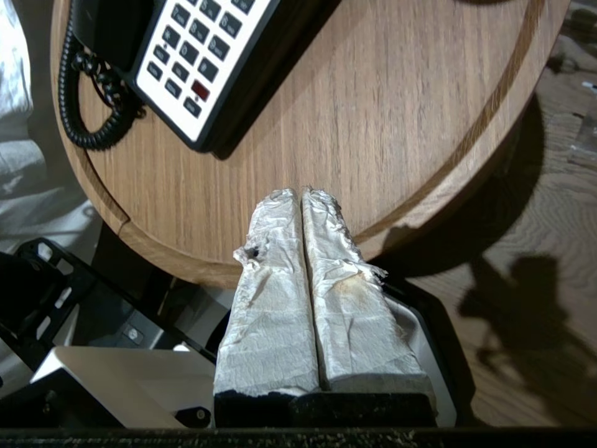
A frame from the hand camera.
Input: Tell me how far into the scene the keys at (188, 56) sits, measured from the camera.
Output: 10.1 inches.
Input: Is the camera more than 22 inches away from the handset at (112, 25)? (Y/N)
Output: N.
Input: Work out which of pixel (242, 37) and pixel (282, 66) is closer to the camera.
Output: Pixel (242, 37).
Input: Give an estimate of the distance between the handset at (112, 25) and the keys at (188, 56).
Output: 2.3 inches.
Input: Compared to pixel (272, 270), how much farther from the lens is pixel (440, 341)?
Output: 29.3 inches.
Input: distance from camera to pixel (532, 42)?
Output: 8.4 inches.
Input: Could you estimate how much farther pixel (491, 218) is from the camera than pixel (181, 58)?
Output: 20.2 inches.
